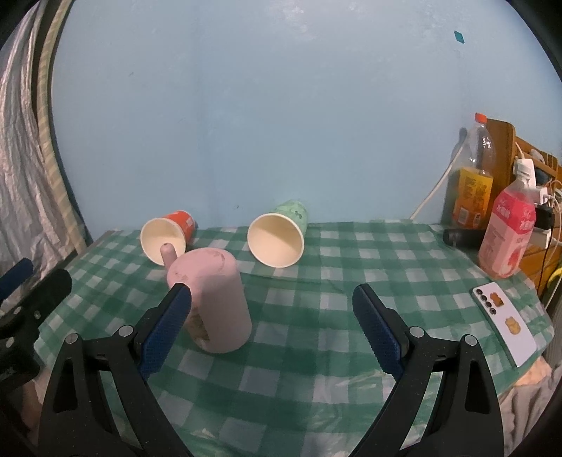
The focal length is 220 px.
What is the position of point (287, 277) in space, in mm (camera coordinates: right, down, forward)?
(22, 70, 305)

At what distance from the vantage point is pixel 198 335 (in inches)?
7.28

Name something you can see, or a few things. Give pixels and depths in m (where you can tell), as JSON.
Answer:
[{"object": "green paper cup", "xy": [278, 239], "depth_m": 0.373}, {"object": "pink cup", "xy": [214, 302], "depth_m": 0.169}, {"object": "red paper cup", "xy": [165, 239]}, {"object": "checked tablecloth", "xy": [316, 352], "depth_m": 0.194}]

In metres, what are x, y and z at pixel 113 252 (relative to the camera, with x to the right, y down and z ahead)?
(-0.351, 0.053, 0.385)

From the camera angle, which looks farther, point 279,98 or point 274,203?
point 274,203

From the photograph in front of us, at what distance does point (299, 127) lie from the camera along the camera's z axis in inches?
14.06

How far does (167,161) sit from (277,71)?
28.4cm

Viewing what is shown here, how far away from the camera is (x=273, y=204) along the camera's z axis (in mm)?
431

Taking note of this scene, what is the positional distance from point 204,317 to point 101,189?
0.526m

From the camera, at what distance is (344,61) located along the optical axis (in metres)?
0.286

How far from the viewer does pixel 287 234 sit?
36.8 cm

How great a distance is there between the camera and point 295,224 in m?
0.295

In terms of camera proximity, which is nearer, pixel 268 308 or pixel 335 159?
pixel 268 308

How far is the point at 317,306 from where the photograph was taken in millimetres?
252

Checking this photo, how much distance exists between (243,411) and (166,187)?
440 mm

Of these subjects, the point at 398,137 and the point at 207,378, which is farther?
the point at 398,137

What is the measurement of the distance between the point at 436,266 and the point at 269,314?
11.01 inches

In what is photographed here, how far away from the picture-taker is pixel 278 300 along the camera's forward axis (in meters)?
0.267
